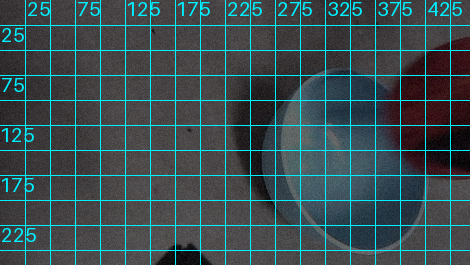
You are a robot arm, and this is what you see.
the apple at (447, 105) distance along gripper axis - 3.8 inches.
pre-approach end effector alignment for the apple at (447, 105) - Right: 4.9 inches and up: 0.9 inches.
